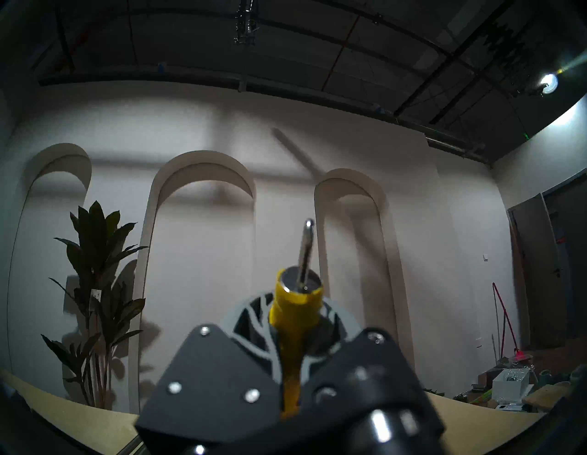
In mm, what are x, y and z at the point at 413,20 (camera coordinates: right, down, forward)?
(1753, -2953, 2497)

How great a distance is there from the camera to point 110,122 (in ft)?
5.401

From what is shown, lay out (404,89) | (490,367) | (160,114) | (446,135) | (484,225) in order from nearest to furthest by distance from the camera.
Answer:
(160,114) → (490,367) → (484,225) → (446,135) → (404,89)

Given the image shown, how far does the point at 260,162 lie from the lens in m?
1.885

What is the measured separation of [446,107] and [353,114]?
6.805 feet

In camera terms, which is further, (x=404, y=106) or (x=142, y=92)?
(x=404, y=106)

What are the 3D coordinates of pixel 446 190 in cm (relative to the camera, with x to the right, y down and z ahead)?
(202.0, -47.9, 270.5)

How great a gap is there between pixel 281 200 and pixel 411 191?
4.620ft

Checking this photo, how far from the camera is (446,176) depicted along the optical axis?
110.58 inches

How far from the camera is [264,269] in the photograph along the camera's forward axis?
5.215 ft

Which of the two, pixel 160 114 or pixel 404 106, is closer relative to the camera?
pixel 160 114

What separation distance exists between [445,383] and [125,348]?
2492 mm

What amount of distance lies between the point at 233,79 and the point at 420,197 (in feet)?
7.435

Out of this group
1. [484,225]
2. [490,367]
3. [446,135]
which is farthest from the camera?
[446,135]

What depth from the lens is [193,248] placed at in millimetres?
1691

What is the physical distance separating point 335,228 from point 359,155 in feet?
2.656

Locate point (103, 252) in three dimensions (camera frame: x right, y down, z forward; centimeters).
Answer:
(-109.6, 14.5, 116.8)

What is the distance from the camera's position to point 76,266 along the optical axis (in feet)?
3.511

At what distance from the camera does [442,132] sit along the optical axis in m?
2.890

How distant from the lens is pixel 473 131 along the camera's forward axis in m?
3.863

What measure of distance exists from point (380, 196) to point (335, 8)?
2.769 meters

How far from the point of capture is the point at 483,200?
2.883 metres

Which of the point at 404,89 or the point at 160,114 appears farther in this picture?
the point at 404,89
